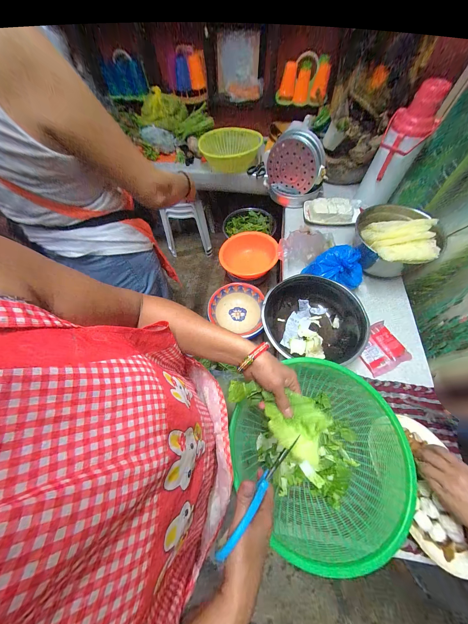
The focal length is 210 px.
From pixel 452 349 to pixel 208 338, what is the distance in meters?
0.69

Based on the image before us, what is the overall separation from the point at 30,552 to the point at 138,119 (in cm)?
172.6

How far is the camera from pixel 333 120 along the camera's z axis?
1001mm

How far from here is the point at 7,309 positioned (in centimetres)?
14.4

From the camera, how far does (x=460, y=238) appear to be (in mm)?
583

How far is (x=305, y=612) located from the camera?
0.83 meters

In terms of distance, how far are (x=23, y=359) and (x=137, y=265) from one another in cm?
50.9

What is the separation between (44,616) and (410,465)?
532 millimetres

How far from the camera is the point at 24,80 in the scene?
304 mm

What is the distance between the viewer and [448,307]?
59.5cm

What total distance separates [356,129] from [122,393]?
4.484 ft

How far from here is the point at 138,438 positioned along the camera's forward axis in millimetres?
176

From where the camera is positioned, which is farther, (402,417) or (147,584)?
(402,417)

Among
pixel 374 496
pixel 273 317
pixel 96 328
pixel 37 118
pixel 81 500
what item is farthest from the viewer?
pixel 273 317

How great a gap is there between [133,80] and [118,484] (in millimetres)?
1686

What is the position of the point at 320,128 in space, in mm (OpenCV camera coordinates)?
(426, -909, 1020)

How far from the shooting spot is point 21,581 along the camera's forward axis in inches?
3.77

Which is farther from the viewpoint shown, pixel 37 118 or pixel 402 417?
pixel 402 417

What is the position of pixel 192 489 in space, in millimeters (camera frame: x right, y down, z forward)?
(-48, 206, 240)

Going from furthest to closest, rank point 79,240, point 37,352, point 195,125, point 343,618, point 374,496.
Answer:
point 195,125, point 343,618, point 79,240, point 374,496, point 37,352

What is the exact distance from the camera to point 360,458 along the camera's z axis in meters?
0.46

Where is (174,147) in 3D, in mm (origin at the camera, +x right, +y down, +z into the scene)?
(-339, -940, 1178)
